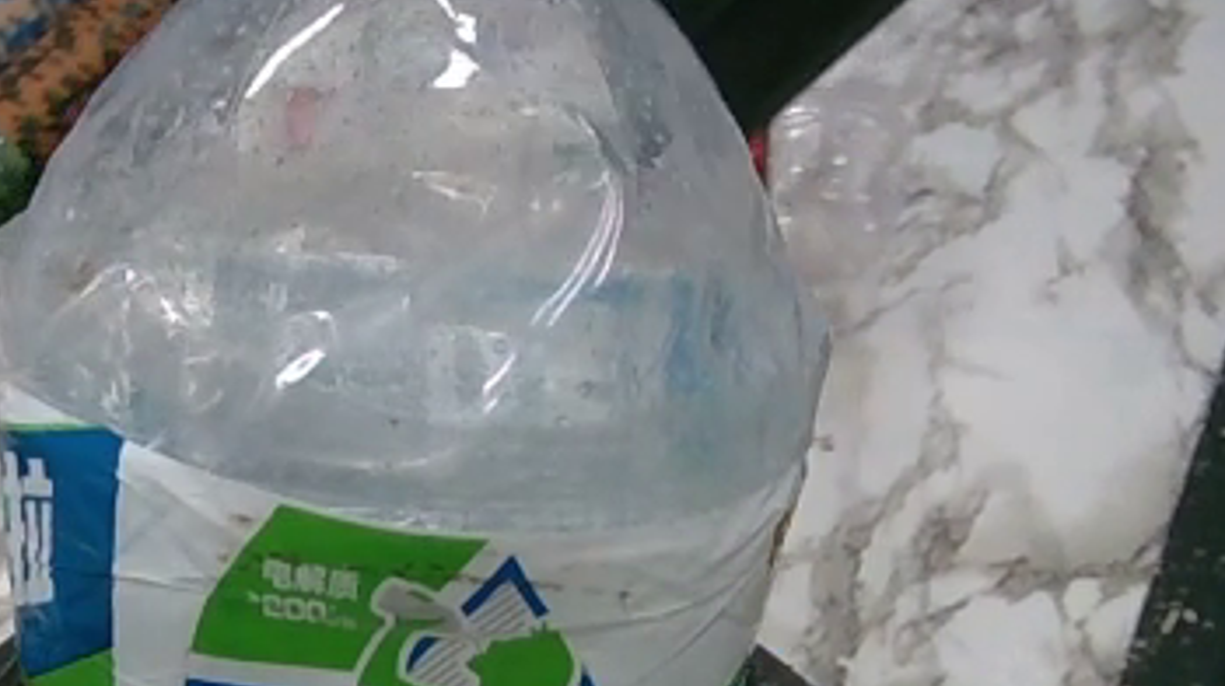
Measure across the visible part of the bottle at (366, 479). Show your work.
Actual size ≈ 6.2 cm
Endpoints: (5, 479), (796, 479)
Apparent size = 796 - 5 = 791 px
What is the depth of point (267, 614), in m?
0.103
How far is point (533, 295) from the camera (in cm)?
9.7
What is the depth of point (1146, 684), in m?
0.411
